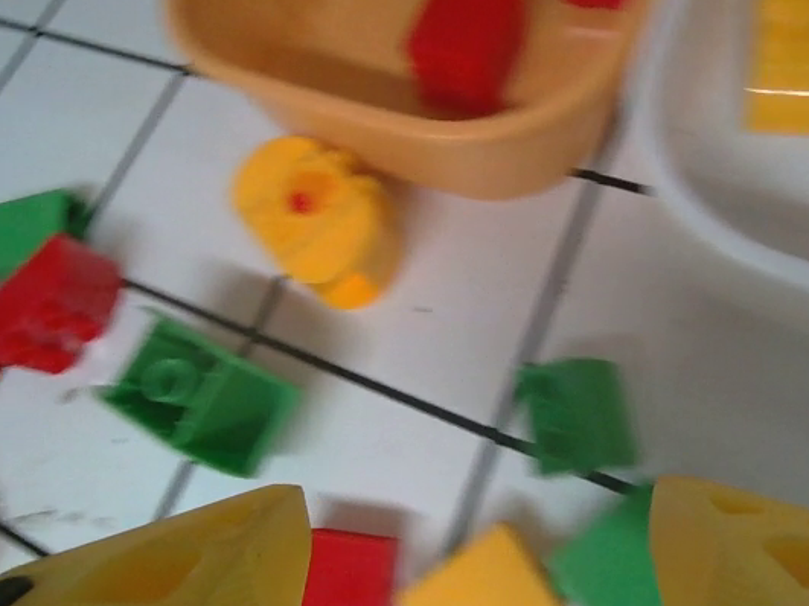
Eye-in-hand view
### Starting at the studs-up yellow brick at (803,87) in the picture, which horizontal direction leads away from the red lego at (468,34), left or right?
right

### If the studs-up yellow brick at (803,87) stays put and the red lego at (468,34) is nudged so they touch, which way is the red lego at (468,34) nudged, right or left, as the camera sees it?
right

